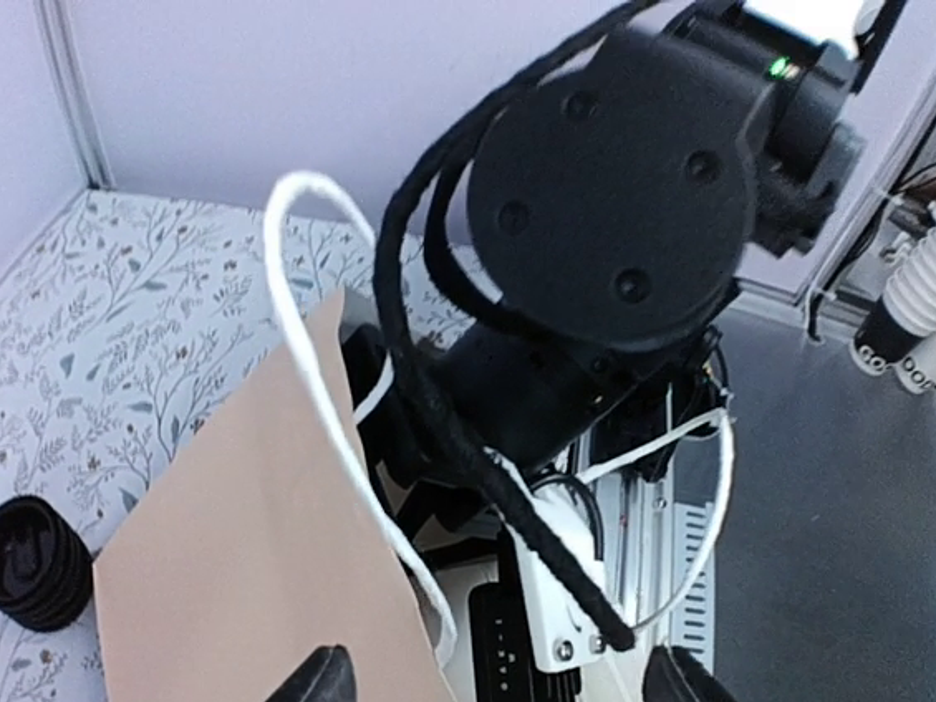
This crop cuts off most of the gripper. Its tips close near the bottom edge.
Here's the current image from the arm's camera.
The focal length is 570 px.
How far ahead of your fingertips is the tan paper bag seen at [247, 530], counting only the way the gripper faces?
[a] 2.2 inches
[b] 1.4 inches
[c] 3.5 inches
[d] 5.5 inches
c
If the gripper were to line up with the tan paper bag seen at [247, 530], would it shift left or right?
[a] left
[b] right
a
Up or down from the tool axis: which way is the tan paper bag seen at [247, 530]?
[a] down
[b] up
a
